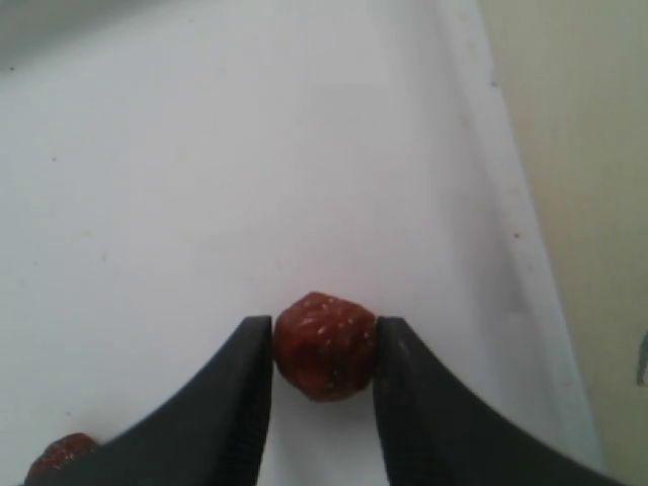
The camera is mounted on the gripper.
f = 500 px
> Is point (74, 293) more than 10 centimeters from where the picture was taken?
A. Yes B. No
A
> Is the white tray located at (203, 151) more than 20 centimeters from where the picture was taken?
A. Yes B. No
B
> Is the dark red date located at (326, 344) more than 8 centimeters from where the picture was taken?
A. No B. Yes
B
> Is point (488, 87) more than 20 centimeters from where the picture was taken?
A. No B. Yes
A
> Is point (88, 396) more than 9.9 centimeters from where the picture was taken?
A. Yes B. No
A
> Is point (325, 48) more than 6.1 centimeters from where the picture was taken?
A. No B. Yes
B
